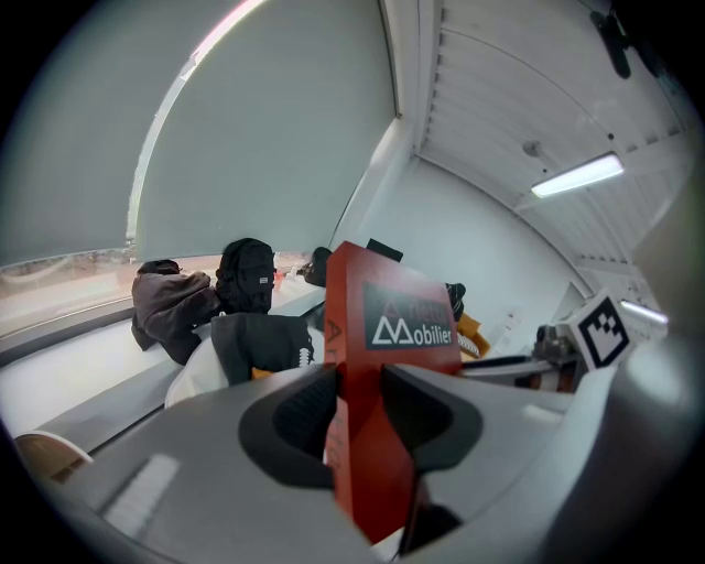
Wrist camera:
Prompt: depth from camera for the point at (383, 163)
1: 1.7 m
2: 2.6 m
Response: 1

Prompt: Measure the straight-line distance from the point at (239, 320) to the point at (383, 163).
1: 2.0 m
2: 4.5 m
3: 6.8 m
4: 3.0 m
Response: 1

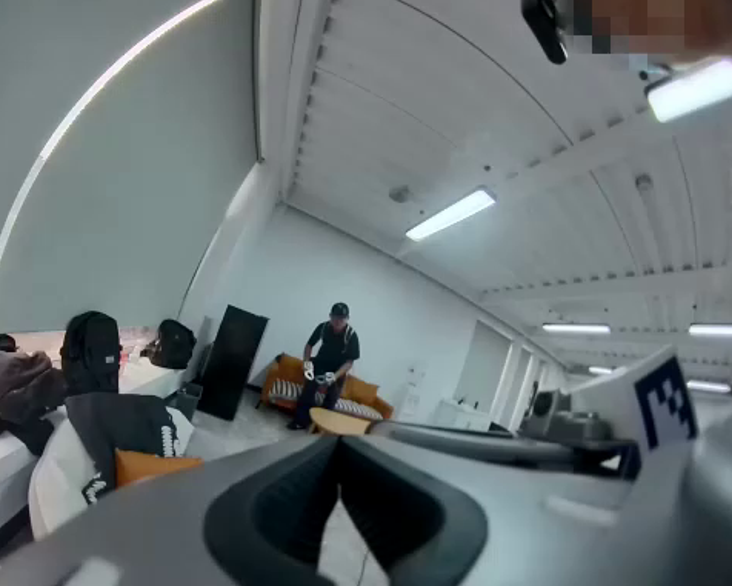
Prompt: depth from camera for the point at (146, 354)
1: 2.5 m
2: 4.9 m
3: 1.3 m
Response: 3

Prompt: Measure the straight-line distance from the point at (189, 365) to the point at (340, 525).
1: 1.0 m
2: 2.0 m
3: 4.1 m
4: 0.5 m
Response: 2

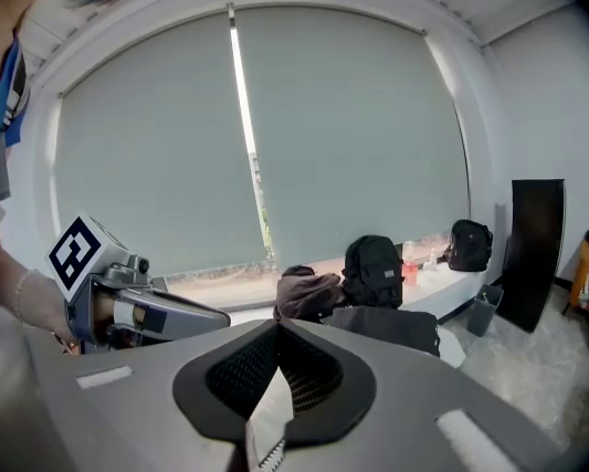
Prompt: depth from camera for the point at (255, 310)
1: 2.2 m
2: 1.0 m
Response: 2

Prompt: Measure the straight-line distance from the point at (189, 199) to the point at (164, 214).
1: 0.4 m
2: 0.3 m
3: 0.2 m
Response: 3

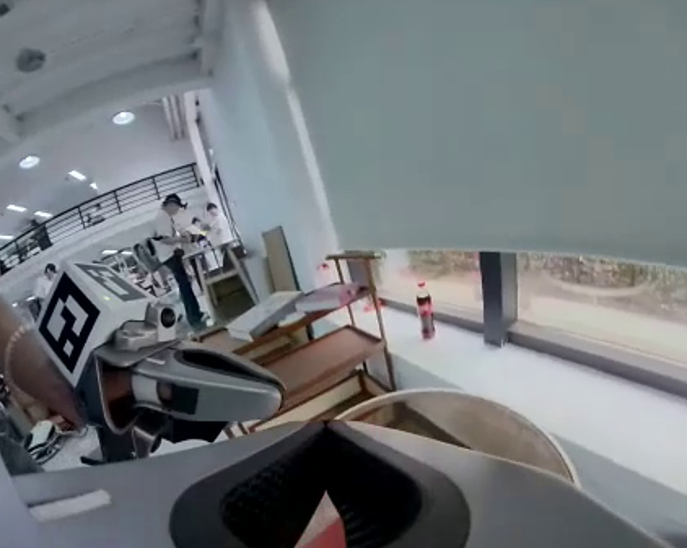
Prompt: depth from camera for the point at (479, 272)
1: 0.9 m
2: 0.3 m
3: 0.6 m
Response: 1

Prompt: Measure the straight-line distance from the point at (404, 282) to the point at (131, 210).
1: 12.0 m
2: 25.7 m
3: 5.6 m
4: 54.7 m
Response: 3

